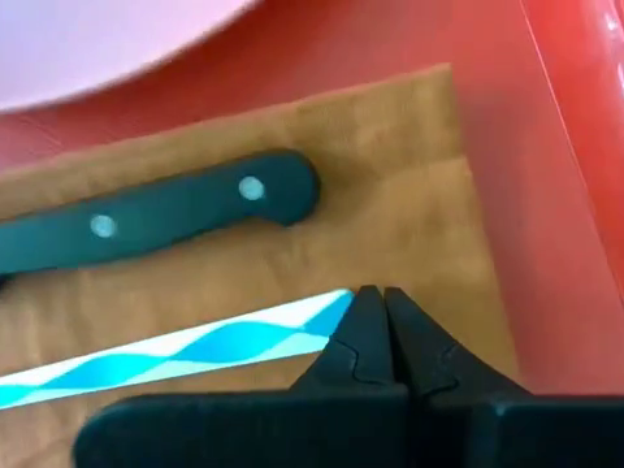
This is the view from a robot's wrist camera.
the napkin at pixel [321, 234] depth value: 12 cm.
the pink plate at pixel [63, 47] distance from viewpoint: 12 cm.
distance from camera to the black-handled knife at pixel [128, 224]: 11 cm.
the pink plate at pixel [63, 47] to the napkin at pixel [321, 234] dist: 8 cm.
